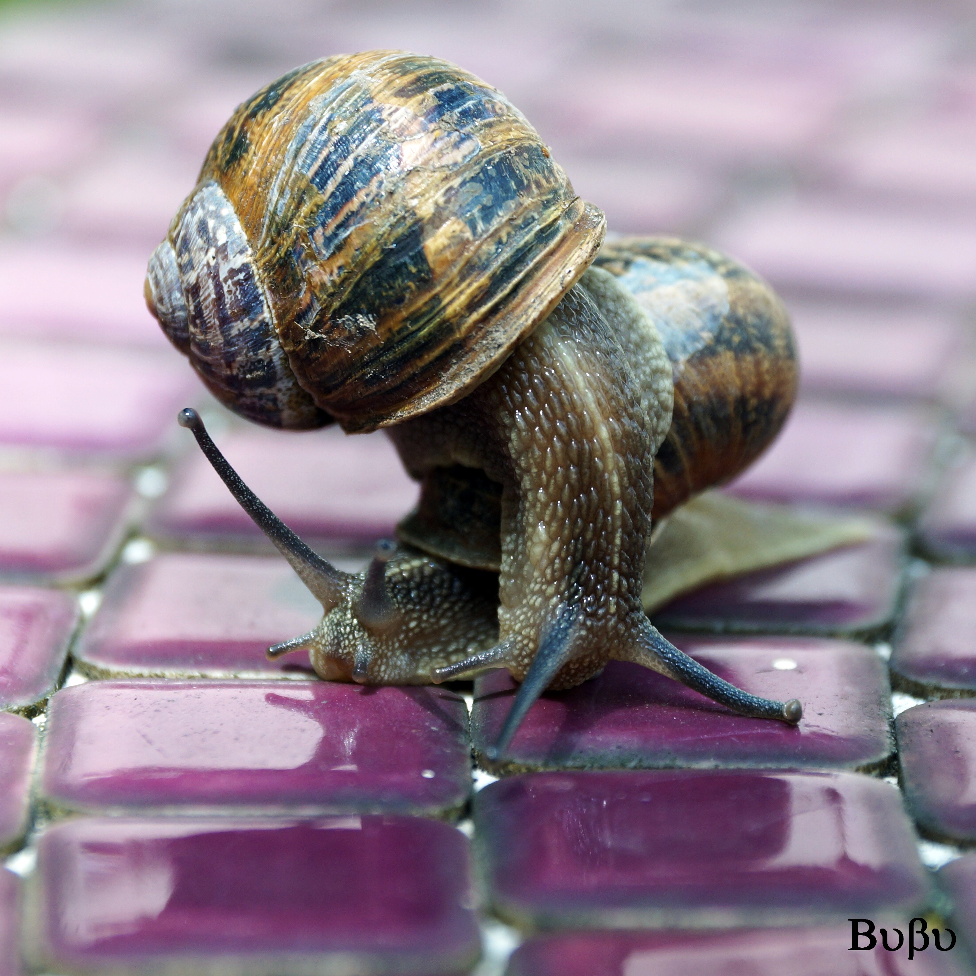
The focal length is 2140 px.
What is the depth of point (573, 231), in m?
0.15
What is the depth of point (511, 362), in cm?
15.3
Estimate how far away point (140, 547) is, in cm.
17.2
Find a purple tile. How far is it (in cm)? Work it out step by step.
Pixel: (693, 847)
Edges: (482, 847), (915, 851)
Apparent size = √((915 - 482)² + (851 - 847)²) = 433 px
True size ≈ 2.7 cm
Depth = focal length · true size / apparent size = 2140 · 2.7 / 433 = 13.3 cm
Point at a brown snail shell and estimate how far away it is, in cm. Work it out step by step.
Pixel: (365, 242)
Edges: (166, 328), (553, 160)
Apparent size = √((553 - 166)² + (328 - 160)²) = 422 px
True size ≈ 2.9 cm
Depth = focal length · true size / apparent size = 2140 · 2.9 / 422 = 14.7 cm
